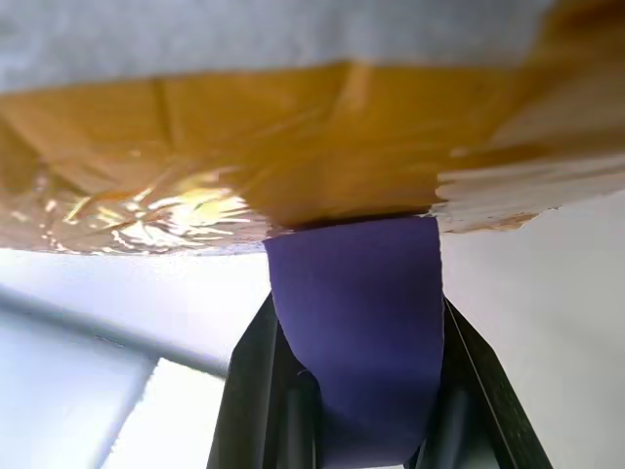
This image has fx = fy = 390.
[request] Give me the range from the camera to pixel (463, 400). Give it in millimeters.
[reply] The camera sees pixel (463, 400) at a depth of 62 mm.
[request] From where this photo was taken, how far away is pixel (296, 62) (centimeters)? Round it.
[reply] Relative to the camera, pixel (296, 62) sits at a depth of 4 cm.
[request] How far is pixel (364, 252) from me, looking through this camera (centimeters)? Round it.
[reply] The z-distance from the camera to pixel (364, 252) is 6 cm.
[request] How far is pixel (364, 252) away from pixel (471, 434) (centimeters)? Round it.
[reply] From pixel (364, 252) to pixel (471, 434) it is 3 cm.
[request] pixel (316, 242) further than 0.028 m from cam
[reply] yes
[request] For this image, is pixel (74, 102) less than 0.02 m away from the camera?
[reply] no
